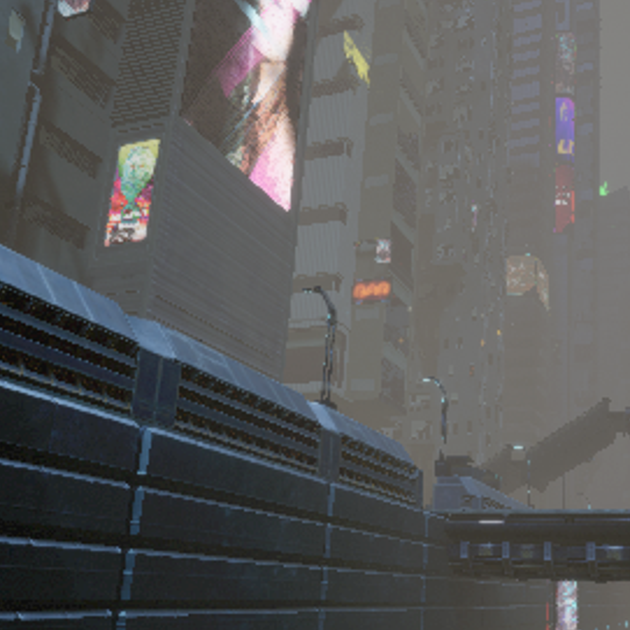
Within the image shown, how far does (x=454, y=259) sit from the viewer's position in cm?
7590

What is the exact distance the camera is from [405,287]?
216 ft

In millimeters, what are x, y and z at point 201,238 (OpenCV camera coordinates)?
(-4304, -2860, 32473)

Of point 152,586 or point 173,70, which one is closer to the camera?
point 152,586

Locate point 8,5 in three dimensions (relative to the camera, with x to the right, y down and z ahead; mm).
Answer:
(-9401, -9592, 27945)

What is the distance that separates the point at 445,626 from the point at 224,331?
16.0 meters

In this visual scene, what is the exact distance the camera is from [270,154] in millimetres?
41377

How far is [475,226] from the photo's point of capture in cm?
7890

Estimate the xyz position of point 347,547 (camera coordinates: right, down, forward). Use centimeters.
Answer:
(80, 556, 1727)

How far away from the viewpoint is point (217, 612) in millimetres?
13076

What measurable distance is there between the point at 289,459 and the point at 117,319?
5.22 metres

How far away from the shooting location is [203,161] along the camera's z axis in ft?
109

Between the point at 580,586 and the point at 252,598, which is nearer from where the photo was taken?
the point at 252,598

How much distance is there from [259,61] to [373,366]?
2442 centimetres

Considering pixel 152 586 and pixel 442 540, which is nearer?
pixel 152 586

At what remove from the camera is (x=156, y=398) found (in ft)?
43.1

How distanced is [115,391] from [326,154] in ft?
181

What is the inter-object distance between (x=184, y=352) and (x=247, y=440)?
2.40 metres

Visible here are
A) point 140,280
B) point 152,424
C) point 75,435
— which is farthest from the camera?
point 140,280

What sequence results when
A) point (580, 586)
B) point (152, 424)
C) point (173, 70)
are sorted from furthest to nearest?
point (580, 586) → point (173, 70) → point (152, 424)

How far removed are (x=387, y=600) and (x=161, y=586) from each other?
8.64 meters

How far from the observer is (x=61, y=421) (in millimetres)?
10859

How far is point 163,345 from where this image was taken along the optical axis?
13962mm
